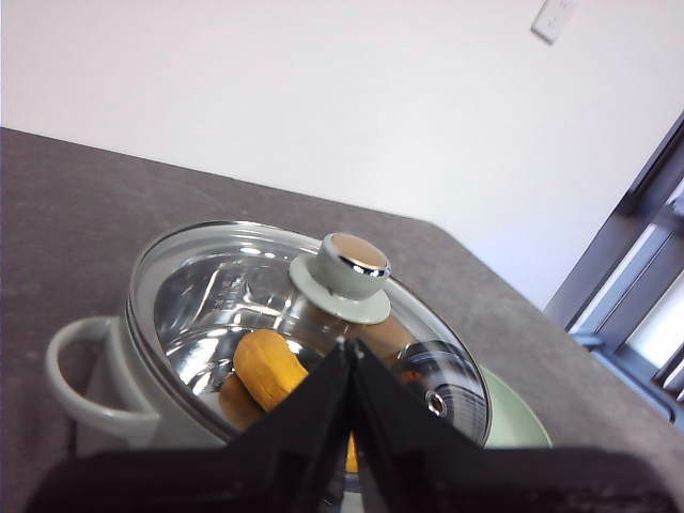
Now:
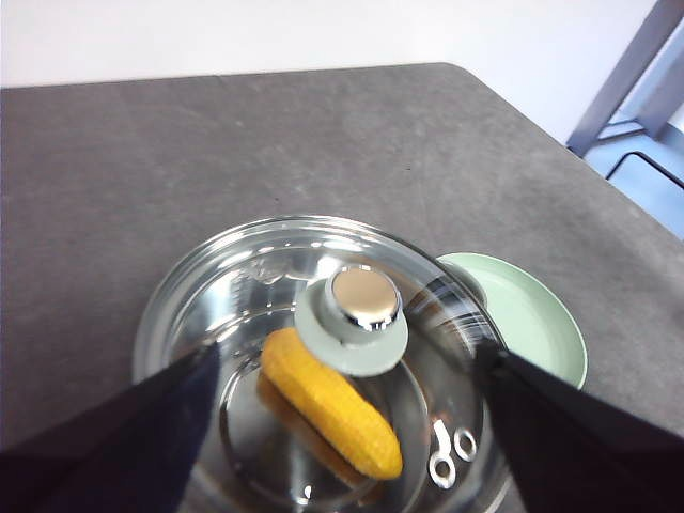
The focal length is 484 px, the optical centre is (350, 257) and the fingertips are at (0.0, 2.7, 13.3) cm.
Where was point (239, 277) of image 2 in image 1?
[231, 280]
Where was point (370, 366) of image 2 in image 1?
[354, 315]
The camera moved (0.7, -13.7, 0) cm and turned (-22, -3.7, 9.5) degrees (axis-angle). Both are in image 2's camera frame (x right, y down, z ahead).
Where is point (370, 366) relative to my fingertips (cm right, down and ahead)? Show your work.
Same point in image 1: (354, 315)
Lens distortion: small
Corrected for the turn = (354, 315) rotated by (22, 3.7, -9.5) degrees = (380, 122)
Disparity in y = 122 - 366 = -244 px
Pixels from centre = 122 - 257 = -135 px
Depth = (focal length × move down - pixels from centre × move ahead) / disparity = (484 × (-13.7) - (-135) × 0) / (-244) = (-6630.8 - 0) / (-244) = -6630.8 / (-244) = 27.2 cm
Right of the camera = (x - centre x) × depth / focal length = (370 - 350) × 27.2 / 484 = 1.1 cm
Down from the camera = (y - centre y) × depth / focal length = (366 - 257) × 27.2 / 484 = 6.1 cm
Offset = (right, down, depth) - fingertips = (1.1, 6.1, 27.2) - (0.0, 2.7, 13.3) = (1.1, 3.4, 13.9) cm
Between the fingers? no
